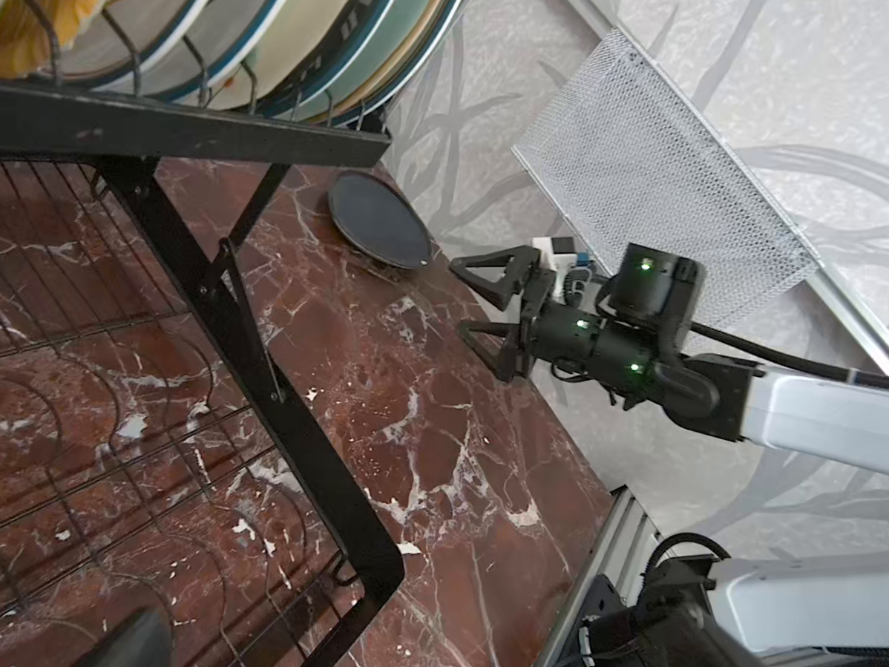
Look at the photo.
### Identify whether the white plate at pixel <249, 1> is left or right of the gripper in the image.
Left

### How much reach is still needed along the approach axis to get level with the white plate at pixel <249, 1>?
About 12.5 cm

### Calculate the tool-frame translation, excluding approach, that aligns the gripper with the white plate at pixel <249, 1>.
Left by 5.3 cm / up by 10.9 cm

